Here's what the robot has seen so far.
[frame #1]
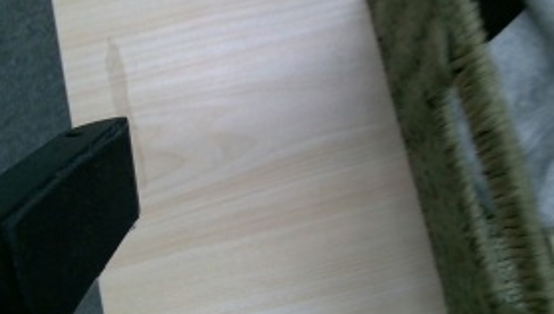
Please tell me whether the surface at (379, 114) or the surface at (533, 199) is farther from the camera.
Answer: the surface at (379, 114)
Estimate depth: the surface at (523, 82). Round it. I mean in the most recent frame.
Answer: 19 cm
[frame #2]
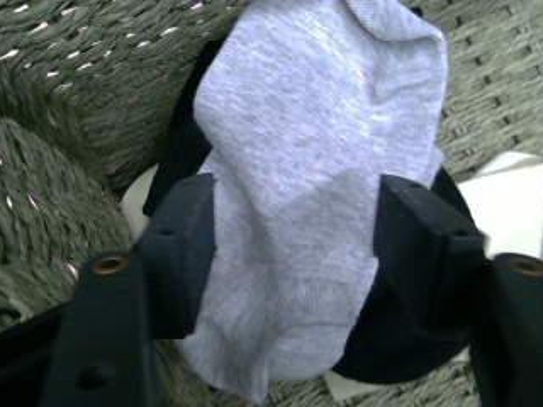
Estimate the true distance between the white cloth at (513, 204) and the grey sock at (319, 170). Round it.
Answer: 9 cm
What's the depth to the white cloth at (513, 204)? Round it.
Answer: 16 cm
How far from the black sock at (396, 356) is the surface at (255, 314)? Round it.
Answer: 6 cm
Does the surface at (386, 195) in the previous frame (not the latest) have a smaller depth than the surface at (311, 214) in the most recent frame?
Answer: nope
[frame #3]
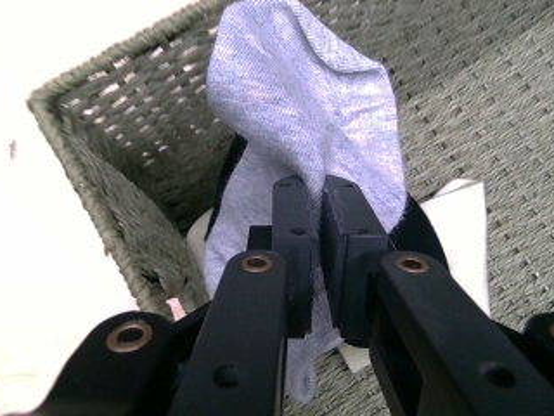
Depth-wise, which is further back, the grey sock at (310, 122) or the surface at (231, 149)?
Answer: the surface at (231, 149)
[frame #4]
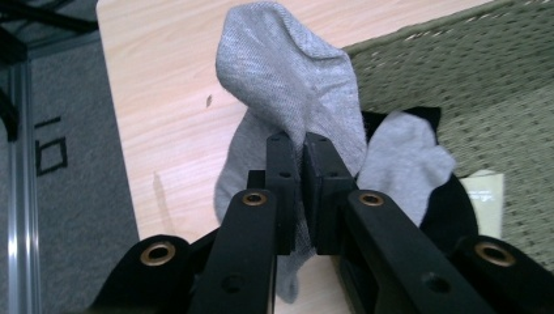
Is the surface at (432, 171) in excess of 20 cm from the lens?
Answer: yep
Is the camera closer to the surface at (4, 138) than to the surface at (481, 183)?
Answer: nope
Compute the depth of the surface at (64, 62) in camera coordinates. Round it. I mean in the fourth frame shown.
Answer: 113 cm
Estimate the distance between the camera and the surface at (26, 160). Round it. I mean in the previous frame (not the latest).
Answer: 27 cm
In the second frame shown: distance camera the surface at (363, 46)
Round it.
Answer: 13 cm
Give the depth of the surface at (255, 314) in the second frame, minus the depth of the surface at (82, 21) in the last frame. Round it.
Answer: -102 cm
